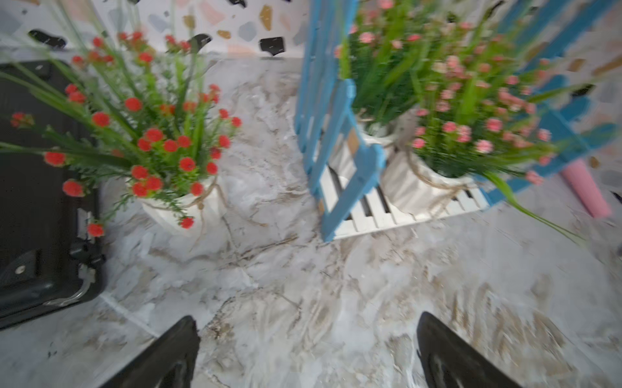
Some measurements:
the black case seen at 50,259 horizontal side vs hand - Left
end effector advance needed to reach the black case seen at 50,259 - 8.4 cm
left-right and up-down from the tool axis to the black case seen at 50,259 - 22.2 cm left, 3.8 cm down
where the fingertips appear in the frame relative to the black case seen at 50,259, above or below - Below
